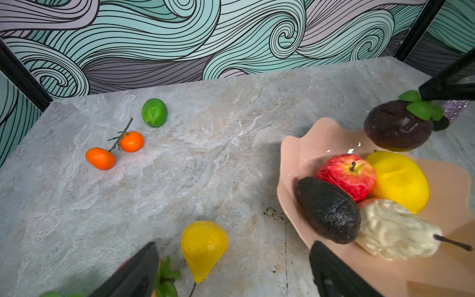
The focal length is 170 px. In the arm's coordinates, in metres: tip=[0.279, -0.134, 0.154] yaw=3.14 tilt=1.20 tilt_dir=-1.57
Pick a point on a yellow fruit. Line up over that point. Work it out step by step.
Yellow fruit: pixel (203, 244)
Going straight down, the gripper lands at: (233, 284)
Error right in the image ≈ -0.033 m
Error up in the image ≈ 0.029 m
Image right, in the arm's axes = (cos(yaw), sin(yaw)) = (cos(3.14), sin(3.14)) = (-1.000, 0.002)
Image up, in the arm's axes = (-sin(yaw), cos(yaw)) = (-0.002, -1.000)
Move = error right × image right + error up × image up = -0.033 × (-1.000, 0.002) + 0.029 × (-0.002, -1.000) = (0.033, -0.029) m
New position = tip + move = (0.279, -0.134) + (0.033, -0.029) = (0.312, -0.163) m
Distance to move = √(0.033² + (-0.029)²) = 0.044 m
Lined up already (within 0.02 m)? 0.044 ≥ 0.02, so no
